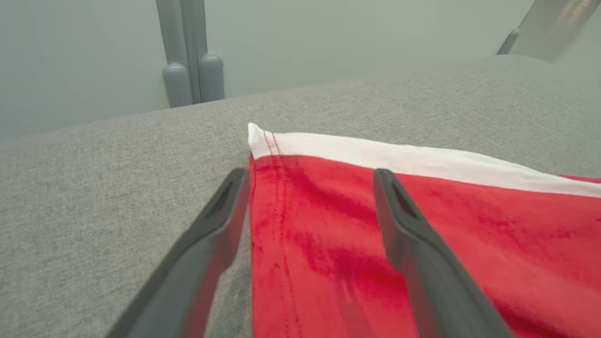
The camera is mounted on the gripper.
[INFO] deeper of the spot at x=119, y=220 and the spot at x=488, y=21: The spot at x=488, y=21
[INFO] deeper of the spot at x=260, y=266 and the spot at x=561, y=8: The spot at x=561, y=8
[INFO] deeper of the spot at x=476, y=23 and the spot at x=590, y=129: The spot at x=476, y=23
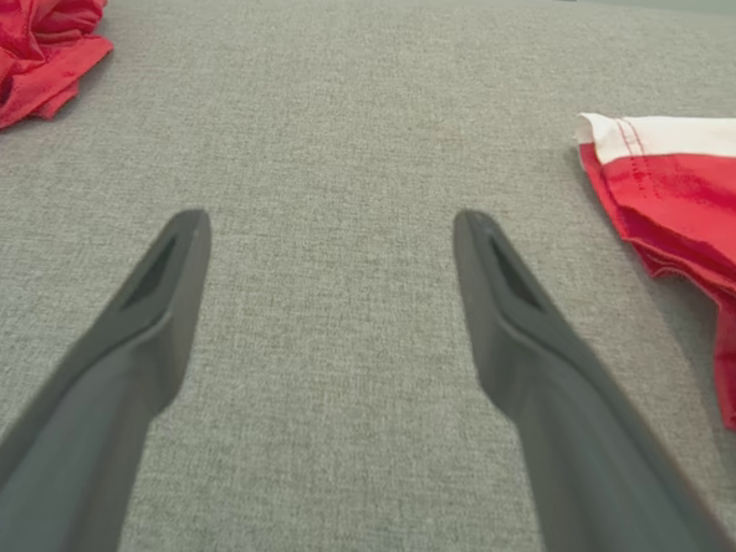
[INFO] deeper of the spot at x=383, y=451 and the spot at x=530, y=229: The spot at x=530, y=229
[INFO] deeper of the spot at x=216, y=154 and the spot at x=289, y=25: The spot at x=289, y=25
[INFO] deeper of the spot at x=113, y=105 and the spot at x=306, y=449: The spot at x=113, y=105
